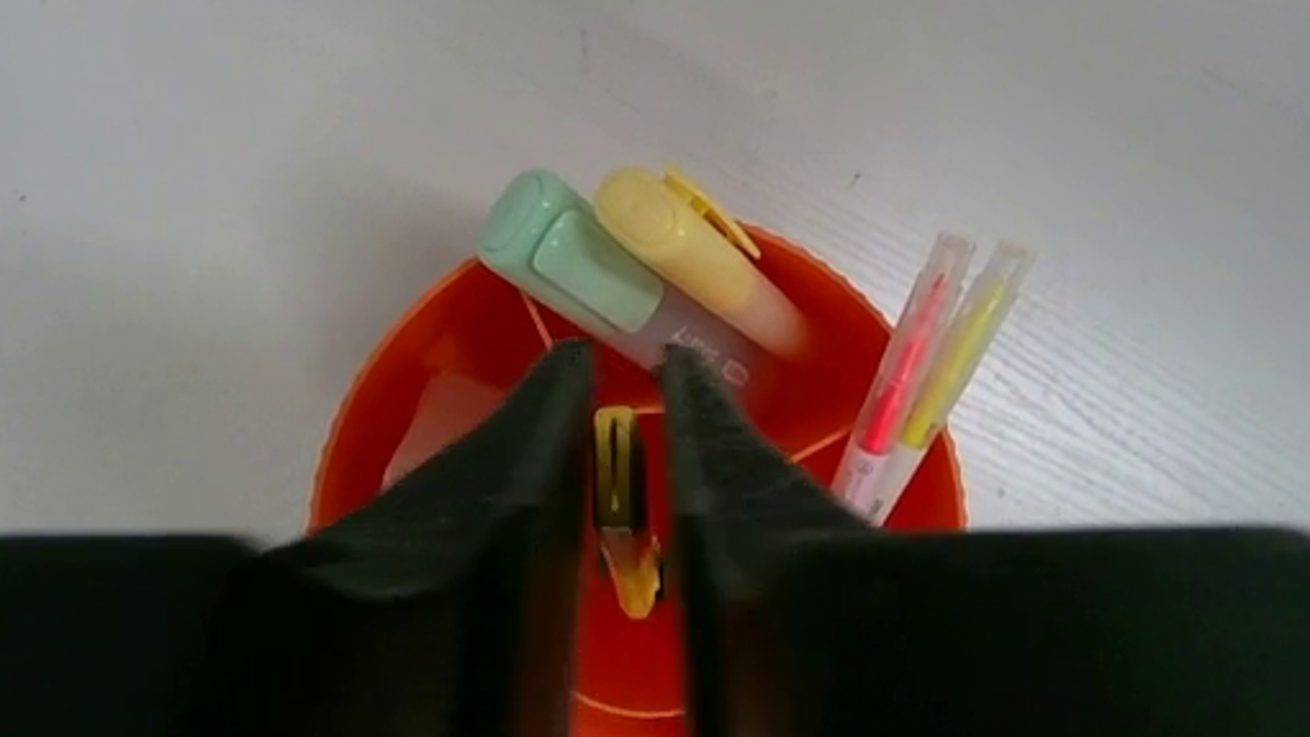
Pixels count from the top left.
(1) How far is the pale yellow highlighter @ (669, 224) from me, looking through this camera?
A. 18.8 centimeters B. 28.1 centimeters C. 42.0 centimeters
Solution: A. 18.8 centimeters
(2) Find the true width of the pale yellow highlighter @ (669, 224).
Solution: 1.8 centimeters.
